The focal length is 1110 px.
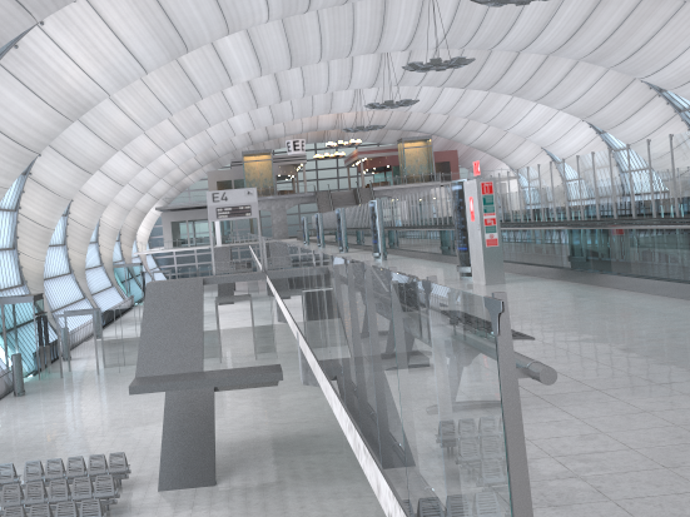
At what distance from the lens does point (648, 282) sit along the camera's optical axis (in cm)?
1470

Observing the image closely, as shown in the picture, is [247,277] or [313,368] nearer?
[313,368]

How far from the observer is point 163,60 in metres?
50.0

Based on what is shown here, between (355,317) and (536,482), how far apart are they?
1.58 m

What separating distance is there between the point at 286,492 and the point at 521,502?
24.3 metres

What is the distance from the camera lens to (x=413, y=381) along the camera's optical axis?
14.0 feet

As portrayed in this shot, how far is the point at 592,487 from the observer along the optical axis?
5.06 metres

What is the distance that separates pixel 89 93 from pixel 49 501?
26421mm

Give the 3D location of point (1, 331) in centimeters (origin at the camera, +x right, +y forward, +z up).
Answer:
(-1645, 5273, -349)

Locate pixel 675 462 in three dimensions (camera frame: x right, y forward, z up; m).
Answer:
(1.57, 5.41, -0.97)

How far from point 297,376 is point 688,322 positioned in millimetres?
36350

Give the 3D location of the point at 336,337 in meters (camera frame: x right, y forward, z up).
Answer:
(-0.07, 7.92, -0.56)

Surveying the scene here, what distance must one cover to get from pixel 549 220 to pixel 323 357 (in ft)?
53.3

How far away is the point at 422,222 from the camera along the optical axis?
138ft

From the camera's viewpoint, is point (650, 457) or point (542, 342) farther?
point (542, 342)

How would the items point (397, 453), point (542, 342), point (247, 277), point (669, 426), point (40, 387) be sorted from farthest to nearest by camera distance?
1. point (40, 387)
2. point (247, 277)
3. point (542, 342)
4. point (669, 426)
5. point (397, 453)

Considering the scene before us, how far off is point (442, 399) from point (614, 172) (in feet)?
57.3

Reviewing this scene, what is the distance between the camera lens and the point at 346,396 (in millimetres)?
7510

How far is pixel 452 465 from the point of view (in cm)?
358

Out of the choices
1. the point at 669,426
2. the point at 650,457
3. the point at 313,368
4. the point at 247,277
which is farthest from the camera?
the point at 247,277

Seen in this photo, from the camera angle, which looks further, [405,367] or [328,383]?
[328,383]

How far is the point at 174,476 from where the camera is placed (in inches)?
1113

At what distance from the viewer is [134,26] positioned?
45.5 meters
